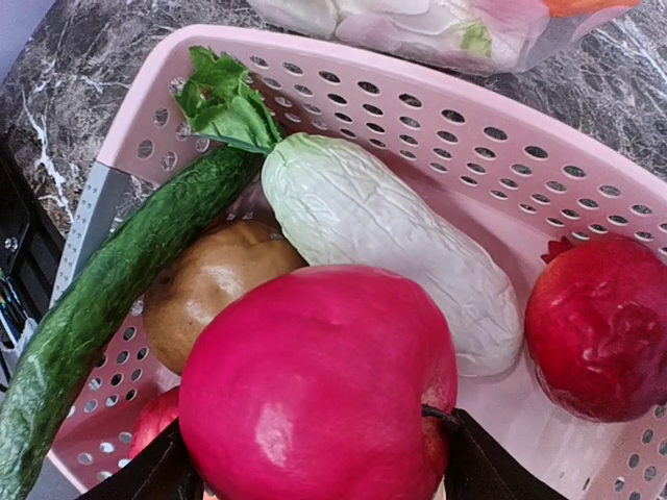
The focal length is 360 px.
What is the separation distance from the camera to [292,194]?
127mm

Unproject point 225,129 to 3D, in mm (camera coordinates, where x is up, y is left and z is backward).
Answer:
(51, 42, -142)

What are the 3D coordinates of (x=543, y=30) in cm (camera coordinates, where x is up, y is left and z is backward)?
(7.1, -7.0, -8.5)

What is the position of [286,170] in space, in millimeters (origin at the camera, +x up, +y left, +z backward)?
(29, 14, -128)

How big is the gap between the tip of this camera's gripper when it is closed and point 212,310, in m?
0.07

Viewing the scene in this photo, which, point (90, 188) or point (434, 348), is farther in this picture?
point (90, 188)

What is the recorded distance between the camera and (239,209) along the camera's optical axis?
16.8 centimetres

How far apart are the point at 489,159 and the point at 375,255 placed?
0.06 meters

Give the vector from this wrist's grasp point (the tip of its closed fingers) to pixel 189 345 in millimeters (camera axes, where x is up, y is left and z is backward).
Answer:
(13, 56, -43)

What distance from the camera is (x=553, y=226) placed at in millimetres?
140

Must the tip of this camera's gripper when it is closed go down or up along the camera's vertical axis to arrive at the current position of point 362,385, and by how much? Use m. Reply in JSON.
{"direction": "up", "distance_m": 0.029}

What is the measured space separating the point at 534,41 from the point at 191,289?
0.16m

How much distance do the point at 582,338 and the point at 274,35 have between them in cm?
14.3

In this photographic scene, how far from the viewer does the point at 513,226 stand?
15.7 cm

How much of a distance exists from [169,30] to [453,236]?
0.26m

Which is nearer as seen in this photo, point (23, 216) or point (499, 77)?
point (499, 77)

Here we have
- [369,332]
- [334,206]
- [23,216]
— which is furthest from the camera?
[23,216]

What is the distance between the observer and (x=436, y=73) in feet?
0.31

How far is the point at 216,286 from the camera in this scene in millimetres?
134

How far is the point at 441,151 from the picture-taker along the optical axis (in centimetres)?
13.5

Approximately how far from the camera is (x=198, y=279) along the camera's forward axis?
0.14m

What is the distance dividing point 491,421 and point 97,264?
190 mm

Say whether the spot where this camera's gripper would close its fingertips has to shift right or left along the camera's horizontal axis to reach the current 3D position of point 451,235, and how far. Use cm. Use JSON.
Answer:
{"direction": "right", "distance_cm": 4.7}

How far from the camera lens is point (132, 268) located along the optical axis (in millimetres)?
118

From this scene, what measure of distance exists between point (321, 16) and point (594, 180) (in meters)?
0.11

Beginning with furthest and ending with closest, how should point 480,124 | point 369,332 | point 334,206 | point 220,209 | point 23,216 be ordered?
point 23,216 > point 220,209 > point 334,206 > point 480,124 > point 369,332

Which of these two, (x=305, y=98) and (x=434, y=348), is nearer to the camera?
(x=434, y=348)
